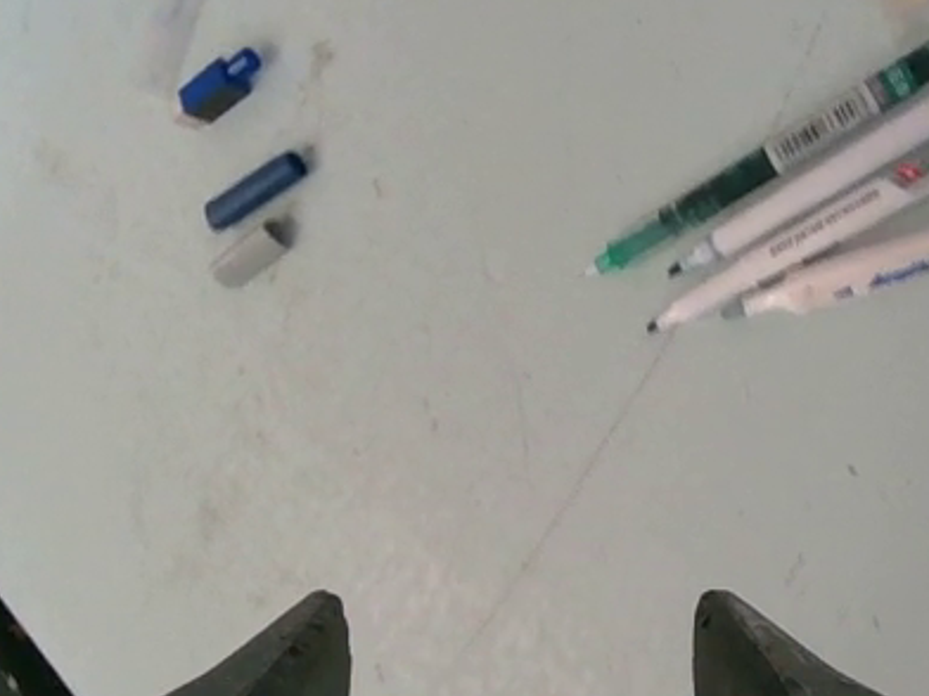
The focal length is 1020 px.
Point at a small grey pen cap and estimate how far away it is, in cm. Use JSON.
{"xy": [259, 247], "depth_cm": 36.4}
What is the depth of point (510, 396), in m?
0.322
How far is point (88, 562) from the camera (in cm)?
41.6
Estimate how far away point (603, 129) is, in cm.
30.8
